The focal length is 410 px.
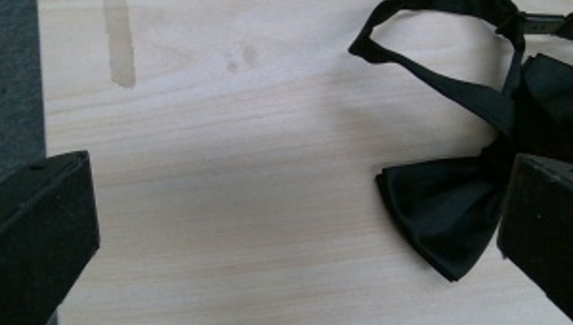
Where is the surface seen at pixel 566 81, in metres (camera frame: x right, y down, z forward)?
(0.114, -0.033, 0.174)

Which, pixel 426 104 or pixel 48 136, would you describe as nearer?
pixel 48 136

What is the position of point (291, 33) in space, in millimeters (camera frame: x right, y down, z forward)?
(2, -55, 176)

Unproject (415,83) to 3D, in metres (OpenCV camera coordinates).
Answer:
(0.055, -0.034, 0.179)

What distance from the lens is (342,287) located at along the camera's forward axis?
0.16 meters

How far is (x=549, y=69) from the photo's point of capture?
176 mm

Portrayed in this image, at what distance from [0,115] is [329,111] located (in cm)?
81.5

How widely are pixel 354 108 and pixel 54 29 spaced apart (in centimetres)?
12.7

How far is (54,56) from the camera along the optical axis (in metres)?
0.16

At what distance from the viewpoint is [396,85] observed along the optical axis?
0.584 ft

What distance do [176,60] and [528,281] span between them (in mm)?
170

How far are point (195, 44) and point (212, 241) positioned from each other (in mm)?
81

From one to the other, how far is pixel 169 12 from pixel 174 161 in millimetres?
63

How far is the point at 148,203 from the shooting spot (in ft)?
0.52

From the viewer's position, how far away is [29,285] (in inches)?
2.51

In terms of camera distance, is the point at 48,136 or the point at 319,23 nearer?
the point at 48,136

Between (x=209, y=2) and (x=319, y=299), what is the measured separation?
0.13 meters

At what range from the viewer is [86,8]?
167 millimetres

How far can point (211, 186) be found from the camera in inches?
6.38

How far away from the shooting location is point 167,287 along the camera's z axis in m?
0.15
